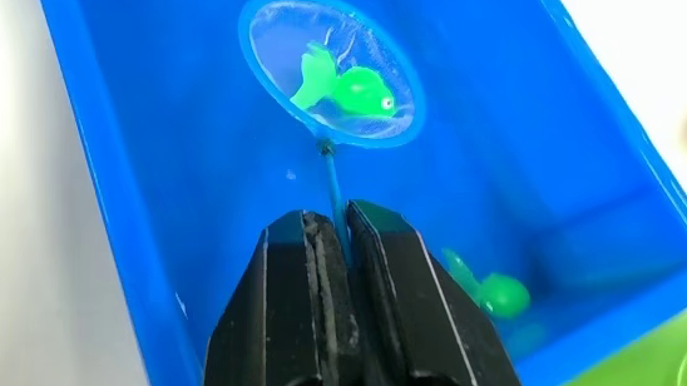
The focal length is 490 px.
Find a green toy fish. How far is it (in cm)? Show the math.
Pixel: (361, 93)
Edge pixels: (302, 74), (392, 98)
Apparent size = √((392 - 302)² + (98 - 74)²) = 93 px
Physical size ≈ 3.4 cm
Distance = focal length · physical size / apparent size = 490 · 3.4 / 93 = 17.9 cm
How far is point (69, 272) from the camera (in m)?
0.170
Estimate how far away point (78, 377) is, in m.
0.159
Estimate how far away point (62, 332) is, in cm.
16.2
